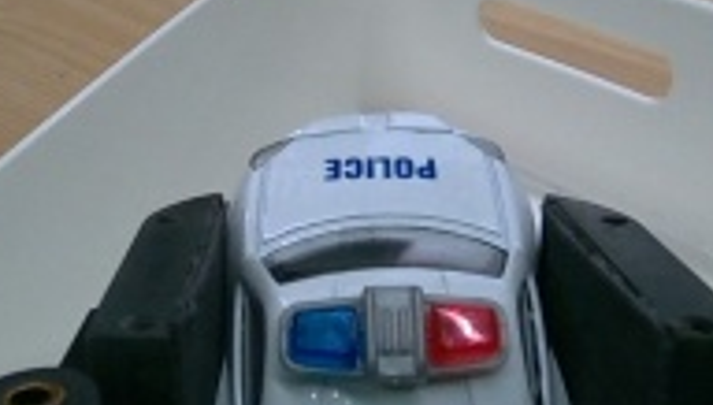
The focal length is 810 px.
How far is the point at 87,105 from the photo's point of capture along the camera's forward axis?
0.245 metres

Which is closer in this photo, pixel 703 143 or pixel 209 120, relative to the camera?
pixel 703 143

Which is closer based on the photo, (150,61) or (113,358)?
(113,358)

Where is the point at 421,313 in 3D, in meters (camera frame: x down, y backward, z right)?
(0.012, -0.085, 0.007)

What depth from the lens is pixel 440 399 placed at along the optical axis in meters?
0.085

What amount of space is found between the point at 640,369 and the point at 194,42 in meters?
0.219

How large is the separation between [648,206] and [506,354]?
22.2 centimetres

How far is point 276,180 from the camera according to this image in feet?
0.332

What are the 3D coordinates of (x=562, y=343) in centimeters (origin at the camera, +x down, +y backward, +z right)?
(1.6, -9.3, 2.3)

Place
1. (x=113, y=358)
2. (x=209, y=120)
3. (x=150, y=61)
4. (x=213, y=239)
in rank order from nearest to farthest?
(x=113, y=358) → (x=213, y=239) → (x=150, y=61) → (x=209, y=120)

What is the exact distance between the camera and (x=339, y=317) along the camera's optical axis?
8.5 cm

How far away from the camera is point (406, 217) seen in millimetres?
93

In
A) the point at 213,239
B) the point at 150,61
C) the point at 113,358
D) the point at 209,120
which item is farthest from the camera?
the point at 209,120

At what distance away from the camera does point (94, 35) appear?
1.378ft

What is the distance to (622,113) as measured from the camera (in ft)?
0.904

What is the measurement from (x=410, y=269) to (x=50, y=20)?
0.399 m

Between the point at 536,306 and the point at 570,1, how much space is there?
0.189 meters

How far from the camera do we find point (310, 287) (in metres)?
0.088

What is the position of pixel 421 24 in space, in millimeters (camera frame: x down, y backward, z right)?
(-67, -305, 24)

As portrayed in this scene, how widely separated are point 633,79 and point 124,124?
0.212 meters

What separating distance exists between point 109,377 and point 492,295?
42mm

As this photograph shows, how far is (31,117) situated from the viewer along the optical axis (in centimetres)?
38.8
